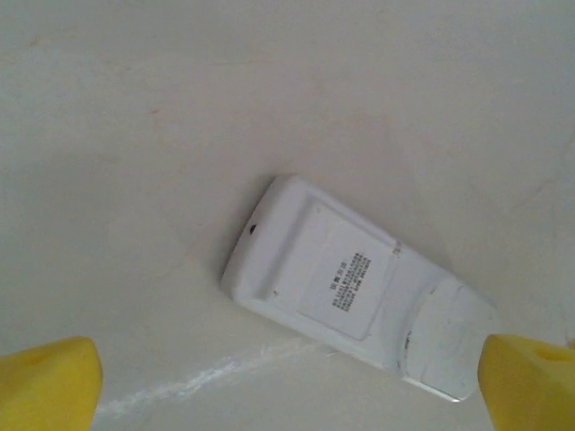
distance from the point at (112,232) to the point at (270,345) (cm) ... 8
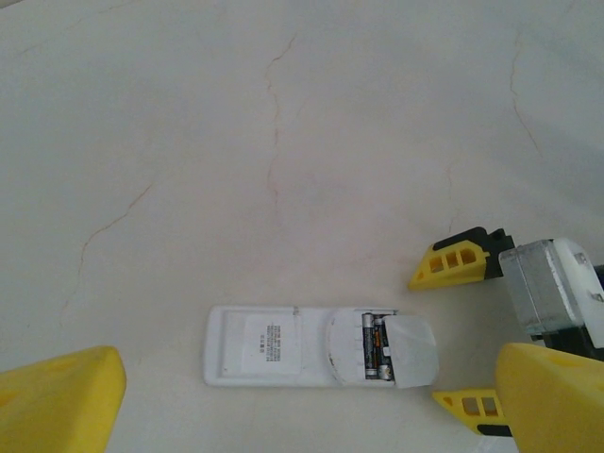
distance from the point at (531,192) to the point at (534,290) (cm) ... 19
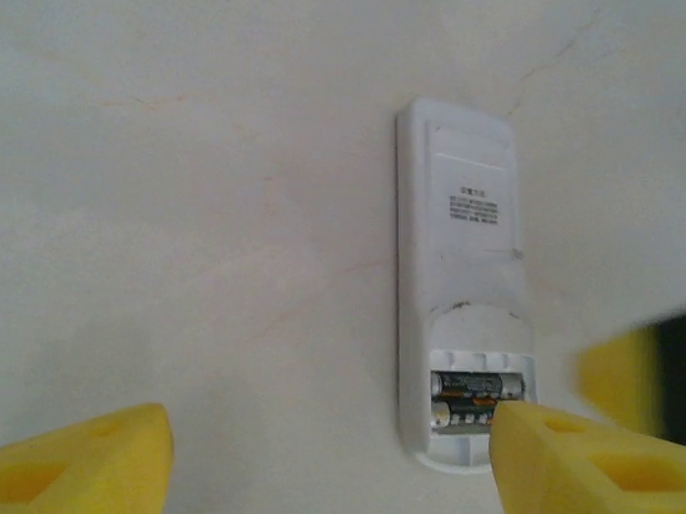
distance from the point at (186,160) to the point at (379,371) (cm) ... 10
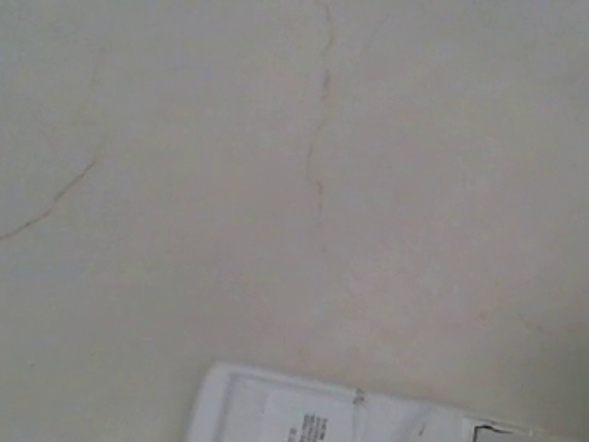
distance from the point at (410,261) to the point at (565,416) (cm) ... 10
